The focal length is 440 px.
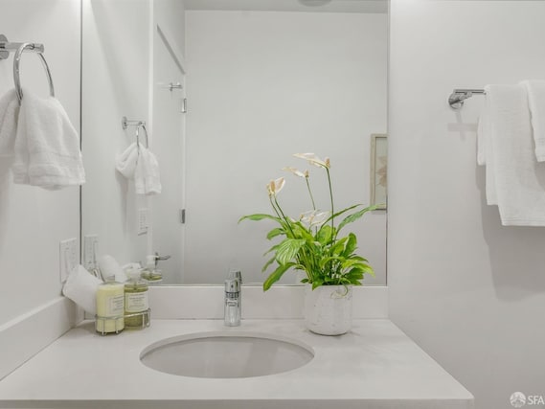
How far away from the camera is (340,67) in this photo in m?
1.39

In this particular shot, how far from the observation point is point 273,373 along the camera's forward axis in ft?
3.85

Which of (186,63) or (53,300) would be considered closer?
(53,300)

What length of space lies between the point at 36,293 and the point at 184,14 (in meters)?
0.93

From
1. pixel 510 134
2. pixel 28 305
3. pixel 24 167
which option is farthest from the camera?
pixel 510 134

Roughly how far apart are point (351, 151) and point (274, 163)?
24cm

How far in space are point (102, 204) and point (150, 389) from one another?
713 millimetres

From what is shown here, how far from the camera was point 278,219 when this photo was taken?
131 centimetres

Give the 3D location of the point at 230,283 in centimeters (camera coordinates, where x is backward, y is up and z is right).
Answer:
(-125, -22, -12)

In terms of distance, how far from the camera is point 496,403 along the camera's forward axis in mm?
1415

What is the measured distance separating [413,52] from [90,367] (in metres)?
1.27

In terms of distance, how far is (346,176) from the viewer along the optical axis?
1.39m

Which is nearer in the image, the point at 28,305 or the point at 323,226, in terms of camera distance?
the point at 28,305

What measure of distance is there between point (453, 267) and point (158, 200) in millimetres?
965

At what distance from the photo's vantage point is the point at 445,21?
1.41 meters

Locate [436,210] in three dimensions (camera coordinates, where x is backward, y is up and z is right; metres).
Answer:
(-1.40, -0.02, 0.52)

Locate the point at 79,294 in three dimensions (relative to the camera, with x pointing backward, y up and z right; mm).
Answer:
(-1164, -239, -512)

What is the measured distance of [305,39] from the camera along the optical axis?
4.56 feet

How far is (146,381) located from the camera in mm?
872

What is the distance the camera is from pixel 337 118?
1.39 meters

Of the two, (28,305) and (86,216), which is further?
(86,216)

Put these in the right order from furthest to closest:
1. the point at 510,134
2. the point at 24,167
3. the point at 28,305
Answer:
1. the point at 510,134
2. the point at 28,305
3. the point at 24,167

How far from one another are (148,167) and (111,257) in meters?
0.31
